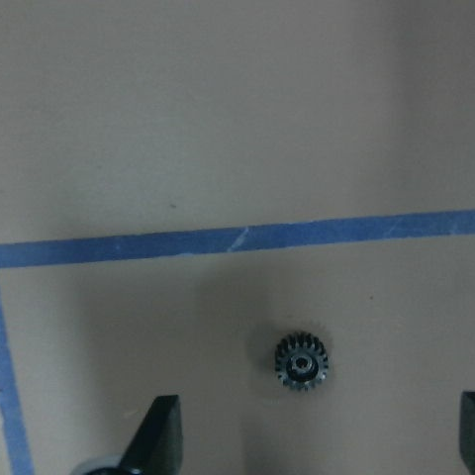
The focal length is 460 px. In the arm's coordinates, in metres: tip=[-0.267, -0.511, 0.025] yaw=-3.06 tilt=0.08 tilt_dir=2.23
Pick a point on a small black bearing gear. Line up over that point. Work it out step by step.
Small black bearing gear: at (302, 366)
Where the gripper would land: (309, 364)
Gap right in the picture ≈ -0.003 m
Gap up in the picture ≈ -0.001 m
Picture right, in the arm's axes = (cos(yaw), sin(yaw)) = (cos(-3.06), sin(-3.06)) = (-0.997, -0.082)
Picture up, in the arm's axes = (-sin(yaw), cos(yaw)) = (0.082, -0.997)
Move = gap right × picture right + gap up × picture up = -0.003 × (-0.997, -0.082) + (-0.001) × (0.082, -0.997) = (0.003, 0.001) m
Target = tip + move = (-0.267, -0.511) + (0.003, 0.001) = (-0.264, -0.510) m
Distance to move = √(0.003² + 0.001²) = 0.003 m
Lined up to begin with (within 0.02 m)? 0.003 < 0.02, so yes
